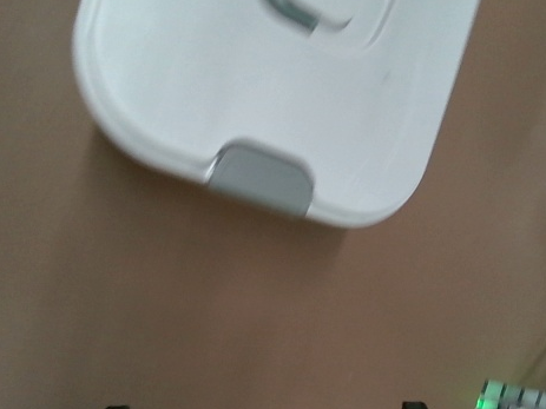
Q: Estimate the distance between the camera and point <162, 282>. (in cm)
A: 41.9
Q: Point <162, 282> and point <248, 167>: distance (cm)?
A: 18.8
Q: What depth does the camera see point <51, 250> at (cm)?
A: 38.5
Q: For this image, determine the depth of point <511, 117>. (in cm)
A: 55.6
Q: dist point <321, 71> to point <449, 136> (cm)?
A: 28.8
Q: camera to point <449, 136> distance pls
(in cm)
A: 52.4
